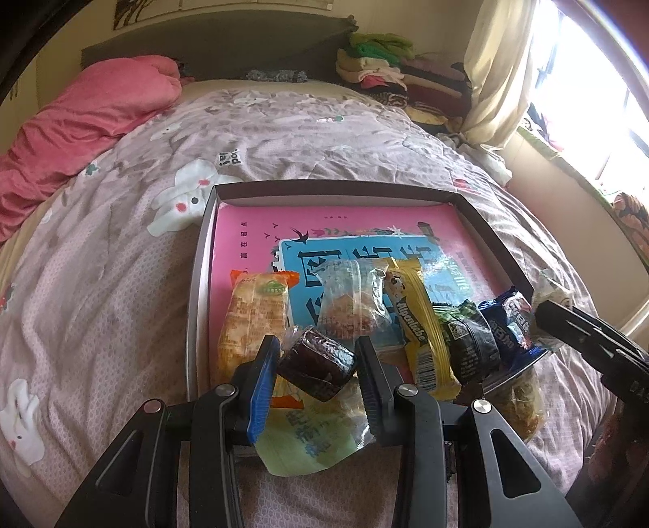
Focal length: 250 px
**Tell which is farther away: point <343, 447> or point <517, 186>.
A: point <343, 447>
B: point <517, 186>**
B

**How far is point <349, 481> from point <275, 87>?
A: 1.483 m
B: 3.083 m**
A

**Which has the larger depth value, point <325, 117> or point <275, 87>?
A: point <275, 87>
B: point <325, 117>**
A

